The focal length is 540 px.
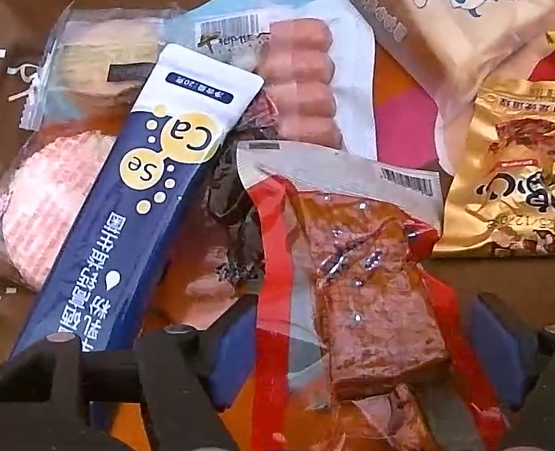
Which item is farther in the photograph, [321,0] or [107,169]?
[321,0]

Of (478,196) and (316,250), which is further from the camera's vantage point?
(478,196)

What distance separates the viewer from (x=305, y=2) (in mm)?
235

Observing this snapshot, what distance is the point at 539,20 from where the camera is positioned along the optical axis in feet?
0.71

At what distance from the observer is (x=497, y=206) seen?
175 mm

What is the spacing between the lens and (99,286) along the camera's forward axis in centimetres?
17.0

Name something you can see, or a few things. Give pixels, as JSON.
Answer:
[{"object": "red clear-plastic jerky pouch", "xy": [370, 301]}]

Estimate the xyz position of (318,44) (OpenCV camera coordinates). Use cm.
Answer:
(1.6, -7.7, 22.2)

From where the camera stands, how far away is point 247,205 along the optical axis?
7.77 inches

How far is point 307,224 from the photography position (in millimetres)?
146

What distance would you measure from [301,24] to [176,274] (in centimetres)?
11.8

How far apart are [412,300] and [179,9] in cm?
18.0

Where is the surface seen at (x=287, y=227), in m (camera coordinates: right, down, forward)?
(0.003, 0.001, 0.146)

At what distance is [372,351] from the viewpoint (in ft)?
0.41

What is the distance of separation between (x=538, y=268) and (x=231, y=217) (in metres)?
0.11

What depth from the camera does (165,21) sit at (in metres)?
0.22

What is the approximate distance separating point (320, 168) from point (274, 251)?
3.8 cm
